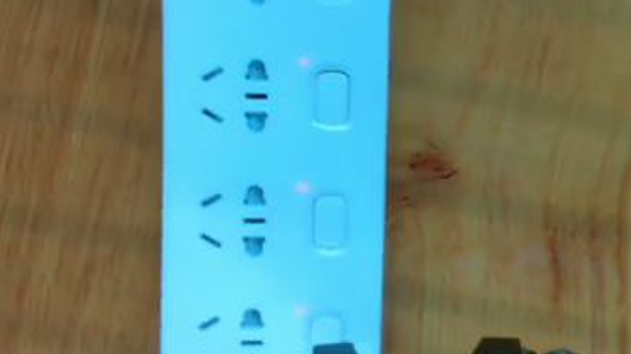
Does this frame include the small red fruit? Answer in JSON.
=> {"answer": false}
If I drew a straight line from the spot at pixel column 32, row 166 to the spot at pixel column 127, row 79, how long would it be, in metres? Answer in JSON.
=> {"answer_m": 0.048}
